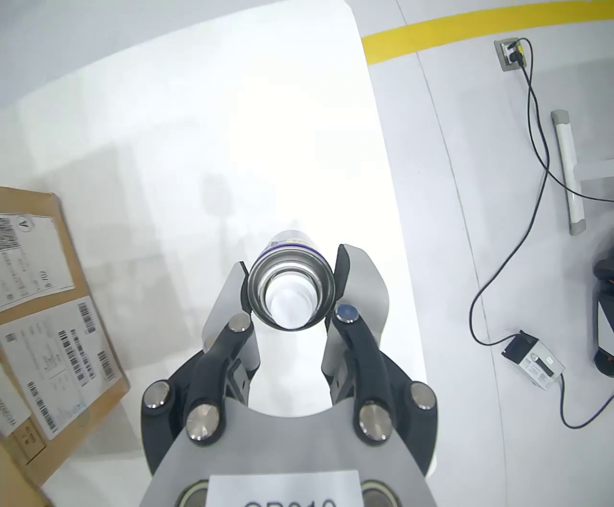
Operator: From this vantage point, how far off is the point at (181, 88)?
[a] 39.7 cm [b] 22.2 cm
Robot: b
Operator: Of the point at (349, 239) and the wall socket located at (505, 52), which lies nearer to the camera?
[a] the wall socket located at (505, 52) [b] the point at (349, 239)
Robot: b
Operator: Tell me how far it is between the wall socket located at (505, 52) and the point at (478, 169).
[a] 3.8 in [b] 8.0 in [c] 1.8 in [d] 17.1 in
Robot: d
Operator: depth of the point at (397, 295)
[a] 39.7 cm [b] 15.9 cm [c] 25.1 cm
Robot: c
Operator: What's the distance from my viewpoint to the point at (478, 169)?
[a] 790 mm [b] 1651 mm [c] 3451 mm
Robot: a
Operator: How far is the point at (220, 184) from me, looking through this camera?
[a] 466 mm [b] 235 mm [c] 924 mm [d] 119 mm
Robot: b
